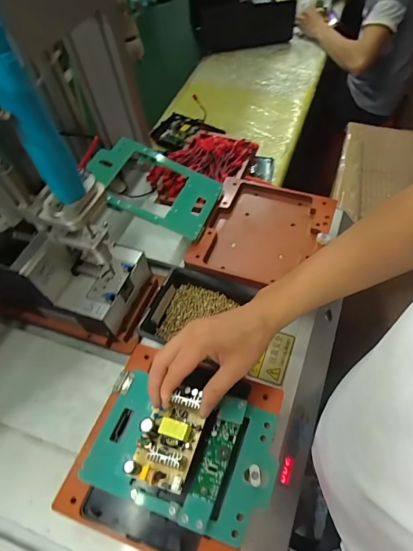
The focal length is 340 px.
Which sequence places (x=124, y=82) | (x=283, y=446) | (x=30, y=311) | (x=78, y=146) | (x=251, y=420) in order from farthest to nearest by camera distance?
1. (x=78, y=146)
2. (x=124, y=82)
3. (x=30, y=311)
4. (x=283, y=446)
5. (x=251, y=420)

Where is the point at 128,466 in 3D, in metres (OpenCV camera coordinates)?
(-0.075, 0.187, 0.331)

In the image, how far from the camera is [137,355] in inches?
17.51

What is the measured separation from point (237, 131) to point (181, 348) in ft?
2.826

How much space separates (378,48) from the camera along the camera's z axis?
1.171m

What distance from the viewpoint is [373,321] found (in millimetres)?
517

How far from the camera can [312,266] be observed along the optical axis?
0.387 meters

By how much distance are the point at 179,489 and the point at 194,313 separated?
240 mm

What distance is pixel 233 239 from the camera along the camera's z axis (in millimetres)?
566

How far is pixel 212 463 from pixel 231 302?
22.4 cm

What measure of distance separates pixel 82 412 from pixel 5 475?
0.116m

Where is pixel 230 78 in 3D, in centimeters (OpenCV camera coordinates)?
(8.8, -66.9, 123.2)

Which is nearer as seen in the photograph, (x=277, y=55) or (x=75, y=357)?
(x=75, y=357)

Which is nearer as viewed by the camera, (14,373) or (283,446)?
(283,446)

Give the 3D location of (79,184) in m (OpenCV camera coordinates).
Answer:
(-0.124, -0.088, 0.362)

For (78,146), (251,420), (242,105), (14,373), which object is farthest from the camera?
(242,105)

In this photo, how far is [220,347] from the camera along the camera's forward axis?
348mm

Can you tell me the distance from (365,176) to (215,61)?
741 millimetres

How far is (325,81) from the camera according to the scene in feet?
4.165

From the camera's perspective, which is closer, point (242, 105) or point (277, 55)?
point (242, 105)

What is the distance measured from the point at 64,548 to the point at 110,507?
0.095m

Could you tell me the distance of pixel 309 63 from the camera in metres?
1.222

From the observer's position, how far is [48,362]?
49.8 cm
